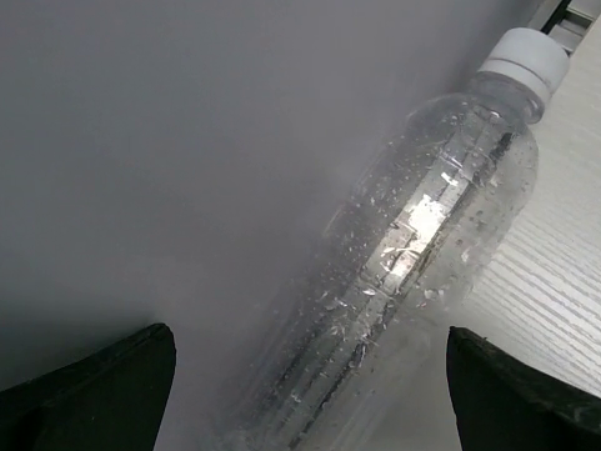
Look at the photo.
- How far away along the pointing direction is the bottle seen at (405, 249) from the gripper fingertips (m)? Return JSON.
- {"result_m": 0.059}
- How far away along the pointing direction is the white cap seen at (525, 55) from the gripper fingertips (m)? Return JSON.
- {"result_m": 0.097}
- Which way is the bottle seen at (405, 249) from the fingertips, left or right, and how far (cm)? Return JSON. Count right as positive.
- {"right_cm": 3.8}
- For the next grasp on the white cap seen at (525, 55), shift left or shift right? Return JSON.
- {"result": "right"}
